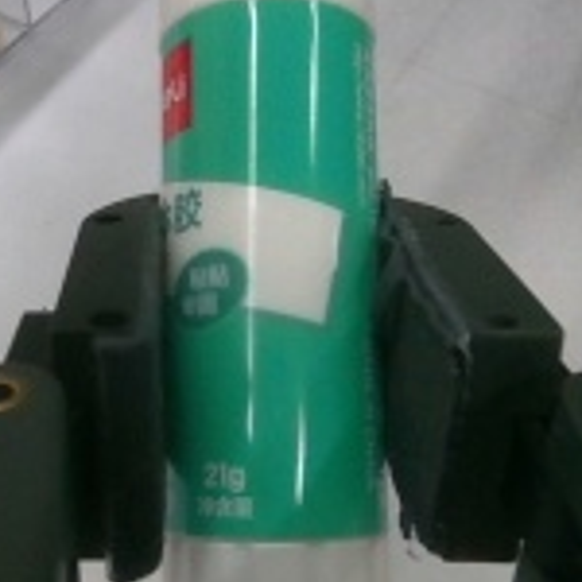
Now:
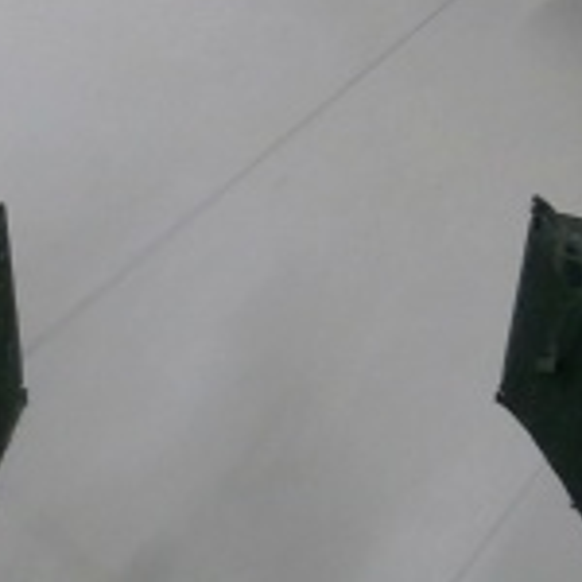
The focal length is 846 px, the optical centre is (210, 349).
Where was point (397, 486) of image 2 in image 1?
out of view
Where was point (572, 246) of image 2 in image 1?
on the gripper
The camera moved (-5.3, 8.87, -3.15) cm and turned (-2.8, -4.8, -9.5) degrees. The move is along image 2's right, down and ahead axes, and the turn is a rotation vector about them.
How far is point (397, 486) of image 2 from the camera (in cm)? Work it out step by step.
Same point in image 1: out of view, so can't triangulate
Depth by eye ≈ 16.2 cm
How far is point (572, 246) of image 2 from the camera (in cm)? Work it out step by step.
Same point in image 1: it moves with the camera, so can't triangulate
Depth by eye ≈ 10.1 cm
